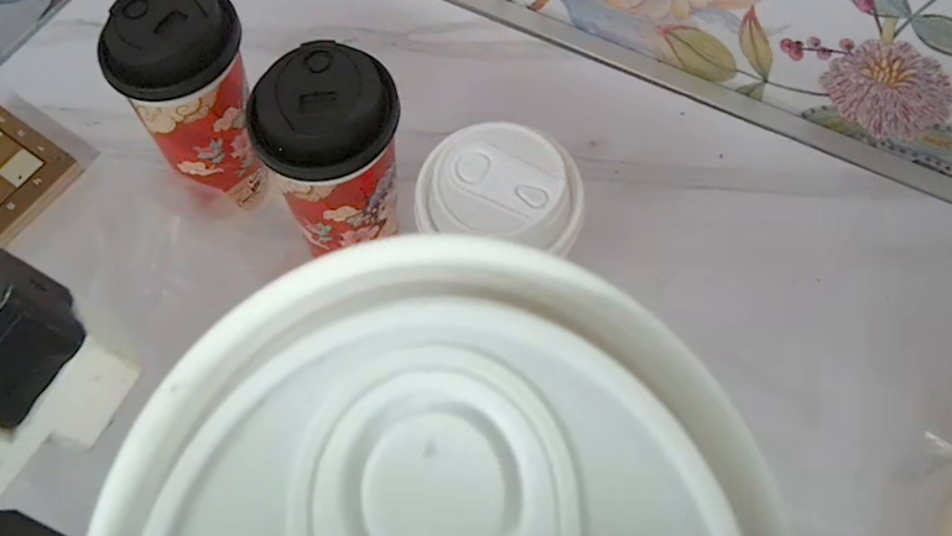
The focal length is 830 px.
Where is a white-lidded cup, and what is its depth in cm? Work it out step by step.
Location: (503, 177)
Opposite edges: (422, 169), (583, 197)
Apparent span = sqrt((583 - 422)**2 + (197 - 169)**2) = 163 px
Actual span ~ 8.5 cm
Depth = focal length * actual span / apparent span = 830 * 8.5 / 163 = 43.3 cm
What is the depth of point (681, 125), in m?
0.669
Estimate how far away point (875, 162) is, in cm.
65.1
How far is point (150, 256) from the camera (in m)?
0.625
